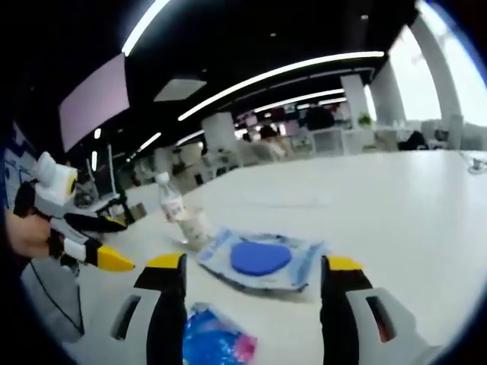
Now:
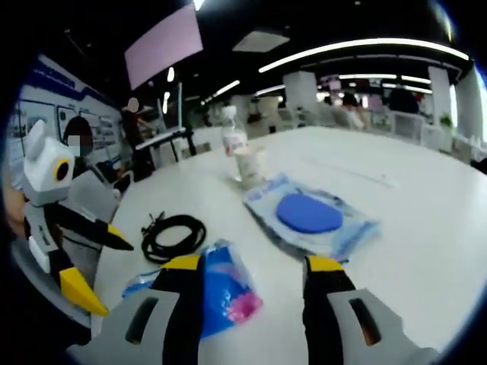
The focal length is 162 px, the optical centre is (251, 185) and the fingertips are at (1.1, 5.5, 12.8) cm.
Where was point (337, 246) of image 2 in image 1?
[295, 275]
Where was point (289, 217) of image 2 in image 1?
[244, 266]
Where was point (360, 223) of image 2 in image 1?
[306, 249]
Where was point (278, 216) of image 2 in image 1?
[234, 268]
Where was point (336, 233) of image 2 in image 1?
[289, 265]
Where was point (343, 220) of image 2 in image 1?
[291, 253]
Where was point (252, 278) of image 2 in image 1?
[238, 324]
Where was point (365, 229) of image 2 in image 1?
[313, 252]
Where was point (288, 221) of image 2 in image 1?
[245, 269]
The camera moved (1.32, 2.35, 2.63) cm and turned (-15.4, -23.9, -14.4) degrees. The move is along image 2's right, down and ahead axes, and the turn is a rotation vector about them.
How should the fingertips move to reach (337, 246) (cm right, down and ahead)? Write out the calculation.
In image 1: (295, 275)
Lens distortion: too large to triangulate
Estimated depth ≈ 15.0 cm
Right of the camera ≈ 9.4 cm
Down from the camera ≈ 6.7 cm
From the fingertips = (right, down, depth) − fingertips = (9.4, 6.7, 15.0) − (1.1, 5.5, 12.8) = (8.3, 1.2, 2.2) cm
Between the fingers? no
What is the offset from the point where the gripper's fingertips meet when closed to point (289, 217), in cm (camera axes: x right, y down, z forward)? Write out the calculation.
In image 1: (244, 266)
Lens distortion: small
Without the rotation = (244, 266) rotated by (15.4, 23.9, 14.4) degrees = (297, 224)
Parallax in x = 297 − 289 = 8 px, too small to triangulate
Estimated depth ≈ 21.4 cm
Right of the camera ≈ 5.2 cm
Down from the camera ≈ 4.4 cm
From the fingertips = (right, down, depth) − fingertips = (5.2, 4.4, 21.4) − (1.1, 5.5, 12.8) = (4.1, -1.1, 8.6) cm
Between the fingers? no
